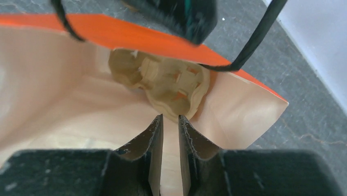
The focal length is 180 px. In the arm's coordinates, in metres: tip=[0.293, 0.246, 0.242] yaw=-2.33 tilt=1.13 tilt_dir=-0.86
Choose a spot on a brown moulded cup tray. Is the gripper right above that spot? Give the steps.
Brown moulded cup tray: at (164, 81)
Going straight down, the gripper lands at: (148, 131)
Error right in the image ≈ 0.016 m
Error up in the image ≈ 0.080 m
Image right, in the arm's axes = (cos(yaw), sin(yaw)) = (cos(-2.33), sin(-2.33)) = (-0.688, -0.725)
Image up, in the arm's axes = (-sin(yaw), cos(yaw)) = (0.725, -0.688)
Move = error right × image right + error up × image up = 0.016 × (-0.688, -0.725) + 0.080 × (0.725, -0.688) = (0.047, -0.067) m
Target = tip + move = (0.293, 0.246) + (0.047, -0.067) = (0.340, 0.179) m
Distance to move = √(0.047² + (-0.067)²) = 0.082 m
Lined up (within 0.02 m)? 0.082 ≥ 0.02, so no
